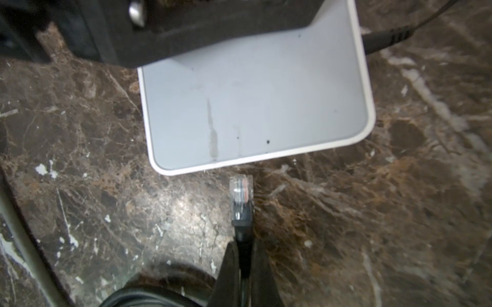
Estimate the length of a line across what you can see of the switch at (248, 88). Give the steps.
Real size ≈ 10.5 cm
Edges: (143, 107), (367, 67)
Size in pixels = sqrt((367 - 143)^2 + (107 - 67)^2) = 228 px
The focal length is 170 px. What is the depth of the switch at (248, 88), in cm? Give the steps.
Depth = focal length * real size / size in pixels = 170 * 10.5 / 228 = 7.8 cm
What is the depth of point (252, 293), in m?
0.064
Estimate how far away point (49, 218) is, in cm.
12.7
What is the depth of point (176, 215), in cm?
10.7
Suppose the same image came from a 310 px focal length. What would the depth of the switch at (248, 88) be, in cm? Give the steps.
Depth = focal length * real size / size in pixels = 310 * 10.5 / 228 = 14.3 cm
